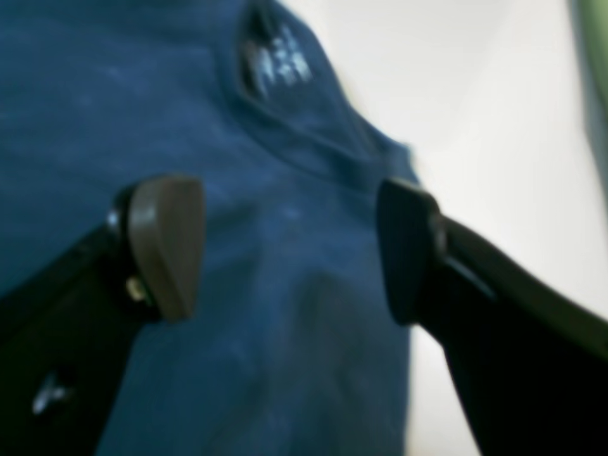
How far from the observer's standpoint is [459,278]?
0.236 feet

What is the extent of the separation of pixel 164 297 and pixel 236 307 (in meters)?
0.067

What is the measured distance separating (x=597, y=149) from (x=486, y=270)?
0.684 ft

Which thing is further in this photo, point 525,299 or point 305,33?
point 305,33

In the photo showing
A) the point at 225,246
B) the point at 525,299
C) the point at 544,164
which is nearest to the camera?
the point at 525,299

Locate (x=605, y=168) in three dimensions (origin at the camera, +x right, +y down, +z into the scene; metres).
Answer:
(0.178, -0.035, 0.211)

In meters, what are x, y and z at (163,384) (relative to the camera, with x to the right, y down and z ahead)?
(-0.059, 0.065, 0.142)

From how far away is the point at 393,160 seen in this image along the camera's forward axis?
0.610 ft

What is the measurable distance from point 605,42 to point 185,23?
246 mm

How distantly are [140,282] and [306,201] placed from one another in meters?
0.098

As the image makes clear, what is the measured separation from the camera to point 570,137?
0.212m

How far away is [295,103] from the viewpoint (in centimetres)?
16.7

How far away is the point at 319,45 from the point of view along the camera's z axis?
19.6cm

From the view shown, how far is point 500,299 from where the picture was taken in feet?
0.208

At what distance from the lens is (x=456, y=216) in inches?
7.69

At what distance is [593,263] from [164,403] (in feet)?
0.771

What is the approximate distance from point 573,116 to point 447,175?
0.092 meters

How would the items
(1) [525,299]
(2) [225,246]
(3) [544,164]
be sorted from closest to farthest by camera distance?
(1) [525,299] → (2) [225,246] → (3) [544,164]

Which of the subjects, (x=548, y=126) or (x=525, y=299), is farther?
(x=548, y=126)

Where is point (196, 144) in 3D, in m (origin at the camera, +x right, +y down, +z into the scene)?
(-0.051, -0.039, 0.161)

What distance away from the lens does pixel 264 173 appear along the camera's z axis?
163 mm

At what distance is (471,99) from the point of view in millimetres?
208
